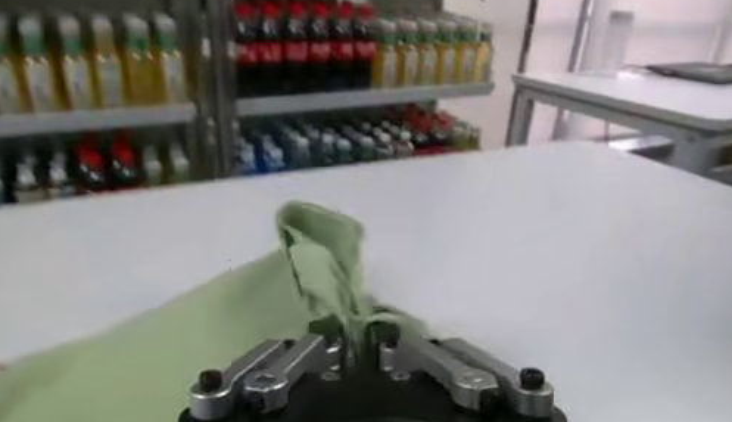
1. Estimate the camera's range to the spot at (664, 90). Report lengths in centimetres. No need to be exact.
About 136 centimeters.
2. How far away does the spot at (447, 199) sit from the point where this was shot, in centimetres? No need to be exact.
About 59 centimeters.
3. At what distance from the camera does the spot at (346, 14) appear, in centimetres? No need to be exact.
About 134 centimeters.
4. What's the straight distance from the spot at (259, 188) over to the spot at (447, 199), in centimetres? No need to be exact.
About 22 centimeters.
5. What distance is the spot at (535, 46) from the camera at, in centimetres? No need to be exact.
About 251 centimeters.
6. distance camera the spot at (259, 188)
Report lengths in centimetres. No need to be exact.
About 57 centimeters.
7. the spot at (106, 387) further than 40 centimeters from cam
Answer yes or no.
No.
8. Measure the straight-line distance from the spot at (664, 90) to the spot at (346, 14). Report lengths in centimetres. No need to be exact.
About 88 centimeters.
